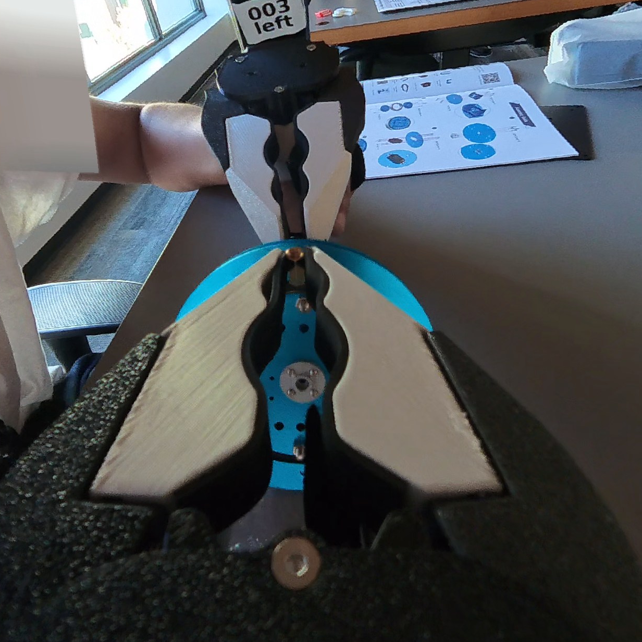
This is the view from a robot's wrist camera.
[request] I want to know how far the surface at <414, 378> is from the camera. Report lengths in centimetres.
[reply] Roughly 8.5 cm.
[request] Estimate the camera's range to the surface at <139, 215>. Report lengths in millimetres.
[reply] Roughly 2002 mm from the viewpoint.
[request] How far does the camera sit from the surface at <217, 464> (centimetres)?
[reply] 6.8 cm or so.
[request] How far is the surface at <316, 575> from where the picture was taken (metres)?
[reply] 0.053 m.
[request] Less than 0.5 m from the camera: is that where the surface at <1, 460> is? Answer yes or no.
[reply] yes
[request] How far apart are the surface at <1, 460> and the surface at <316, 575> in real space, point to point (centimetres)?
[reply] Roughly 41.9 cm.
